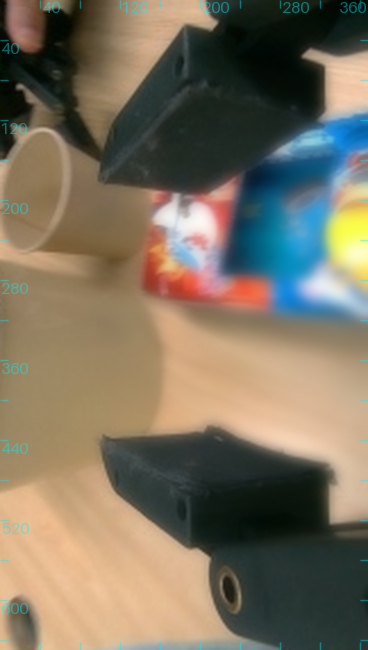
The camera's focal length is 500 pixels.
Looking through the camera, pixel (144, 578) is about 324 mm away.
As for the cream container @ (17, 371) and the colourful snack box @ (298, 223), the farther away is the colourful snack box.
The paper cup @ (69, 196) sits 281 mm from the camera.
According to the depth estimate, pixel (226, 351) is 300 mm from the camera.
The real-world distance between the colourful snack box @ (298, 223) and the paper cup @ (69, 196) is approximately 129 mm.
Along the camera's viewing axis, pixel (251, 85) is 81 mm out.
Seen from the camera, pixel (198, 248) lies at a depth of 265 mm.
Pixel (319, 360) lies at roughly 263 mm from the camera.
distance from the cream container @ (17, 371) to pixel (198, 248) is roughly 113 mm
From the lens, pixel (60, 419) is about 265 mm away.
